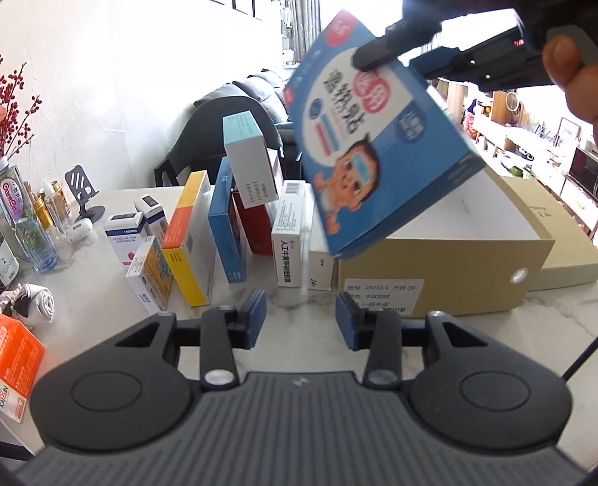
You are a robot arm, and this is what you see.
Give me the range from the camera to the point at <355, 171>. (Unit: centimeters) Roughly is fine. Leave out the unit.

15

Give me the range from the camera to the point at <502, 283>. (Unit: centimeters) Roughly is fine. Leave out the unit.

25

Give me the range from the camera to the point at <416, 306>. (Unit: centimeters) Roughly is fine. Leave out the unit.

28

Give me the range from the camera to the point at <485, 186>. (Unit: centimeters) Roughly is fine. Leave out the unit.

37

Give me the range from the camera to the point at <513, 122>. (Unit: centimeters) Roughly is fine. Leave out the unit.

232

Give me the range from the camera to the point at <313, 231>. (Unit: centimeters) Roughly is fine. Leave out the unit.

33

